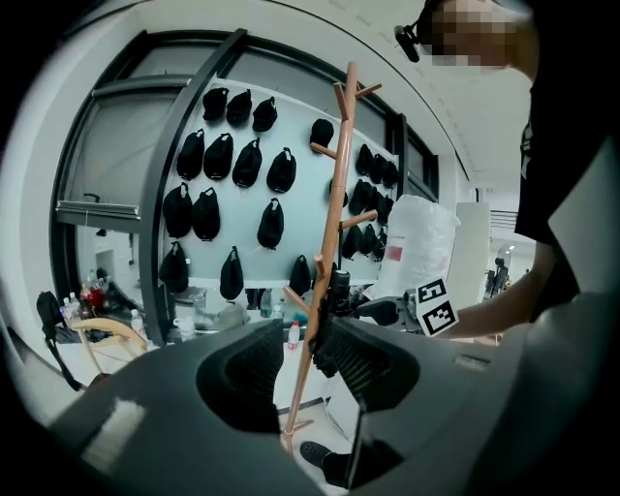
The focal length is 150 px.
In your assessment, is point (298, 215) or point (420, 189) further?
point (420, 189)

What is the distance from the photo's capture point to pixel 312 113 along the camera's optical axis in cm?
80.6

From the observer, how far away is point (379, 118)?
116.5cm

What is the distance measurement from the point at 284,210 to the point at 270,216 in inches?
4.54

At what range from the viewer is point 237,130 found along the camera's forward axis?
65.0 centimetres

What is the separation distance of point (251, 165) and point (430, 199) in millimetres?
2027

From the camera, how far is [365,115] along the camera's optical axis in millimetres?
1078

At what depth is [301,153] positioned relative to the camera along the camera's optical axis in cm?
82.7

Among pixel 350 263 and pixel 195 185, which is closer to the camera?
pixel 195 185

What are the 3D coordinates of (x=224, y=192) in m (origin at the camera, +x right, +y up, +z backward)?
(-0.454, 0.292, -0.687)

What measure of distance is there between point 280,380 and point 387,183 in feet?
5.259

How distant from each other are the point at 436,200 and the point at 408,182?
2.786 ft

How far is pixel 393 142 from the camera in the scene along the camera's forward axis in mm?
1194

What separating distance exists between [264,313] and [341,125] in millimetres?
1136

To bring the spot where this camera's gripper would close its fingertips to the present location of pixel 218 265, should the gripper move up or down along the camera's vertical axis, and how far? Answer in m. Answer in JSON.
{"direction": "down", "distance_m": 0.050}

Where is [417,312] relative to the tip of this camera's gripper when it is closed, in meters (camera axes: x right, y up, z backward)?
(0.173, -0.057, -0.092)

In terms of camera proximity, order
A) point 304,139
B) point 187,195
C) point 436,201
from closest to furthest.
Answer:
point 187,195, point 304,139, point 436,201

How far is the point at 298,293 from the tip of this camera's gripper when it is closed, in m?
0.817

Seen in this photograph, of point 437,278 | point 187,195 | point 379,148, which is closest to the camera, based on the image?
point 437,278

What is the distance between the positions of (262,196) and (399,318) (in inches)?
31.95

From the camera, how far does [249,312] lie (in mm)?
1007

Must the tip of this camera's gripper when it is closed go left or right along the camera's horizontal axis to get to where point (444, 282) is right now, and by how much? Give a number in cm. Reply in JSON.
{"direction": "right", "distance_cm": 23.6}

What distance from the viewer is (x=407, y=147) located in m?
1.120

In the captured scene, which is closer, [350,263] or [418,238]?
[418,238]

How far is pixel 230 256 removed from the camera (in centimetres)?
71.7

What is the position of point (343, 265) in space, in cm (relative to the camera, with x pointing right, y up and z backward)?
(25.0, -14.1, -106.6)

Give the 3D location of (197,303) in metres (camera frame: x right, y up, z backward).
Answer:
(-0.773, -0.390, -0.823)
